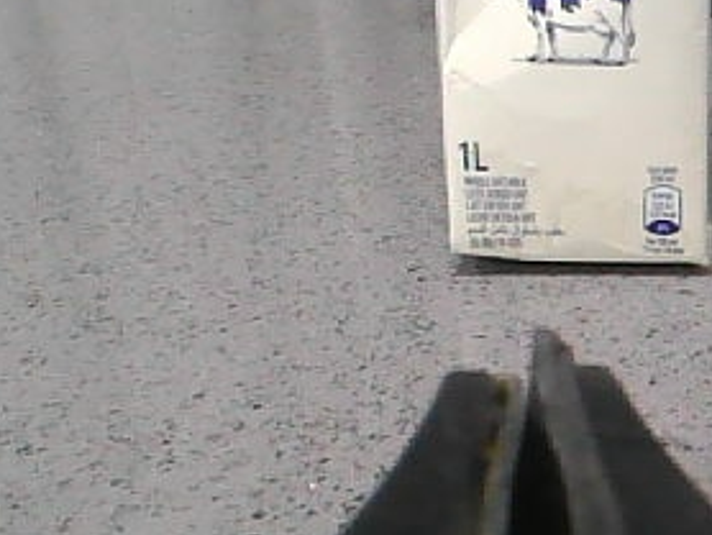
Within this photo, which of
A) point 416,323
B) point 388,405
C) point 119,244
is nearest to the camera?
point 388,405

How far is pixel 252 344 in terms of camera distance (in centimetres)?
34.5

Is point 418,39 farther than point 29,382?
Yes

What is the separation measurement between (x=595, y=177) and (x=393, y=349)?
7.1cm

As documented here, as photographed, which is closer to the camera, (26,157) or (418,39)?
(26,157)

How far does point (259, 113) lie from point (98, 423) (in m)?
0.233

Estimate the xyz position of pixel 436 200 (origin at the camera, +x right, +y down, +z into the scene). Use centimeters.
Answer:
(2.7, -2.2, 42.0)

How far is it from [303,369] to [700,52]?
0.130 metres

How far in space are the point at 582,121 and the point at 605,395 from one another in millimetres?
234

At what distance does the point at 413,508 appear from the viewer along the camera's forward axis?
88 millimetres

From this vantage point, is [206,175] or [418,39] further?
[418,39]

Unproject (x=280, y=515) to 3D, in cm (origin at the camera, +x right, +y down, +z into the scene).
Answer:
(-1.5, 5.2, 27.5)

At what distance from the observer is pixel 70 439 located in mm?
315

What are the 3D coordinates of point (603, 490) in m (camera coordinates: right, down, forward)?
(0.017, 0.016, 0.088)

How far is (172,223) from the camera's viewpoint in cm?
43.0

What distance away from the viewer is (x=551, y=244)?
35.0cm

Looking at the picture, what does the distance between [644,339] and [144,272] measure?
0.158 metres

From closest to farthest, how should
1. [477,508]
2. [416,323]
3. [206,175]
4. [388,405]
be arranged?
[477,508] < [388,405] < [416,323] < [206,175]

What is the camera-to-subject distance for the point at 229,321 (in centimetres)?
35.9

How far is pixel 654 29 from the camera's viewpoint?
31.4 cm

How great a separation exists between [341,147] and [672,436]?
229mm

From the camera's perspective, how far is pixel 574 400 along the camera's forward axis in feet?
0.343

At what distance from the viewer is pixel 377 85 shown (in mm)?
543
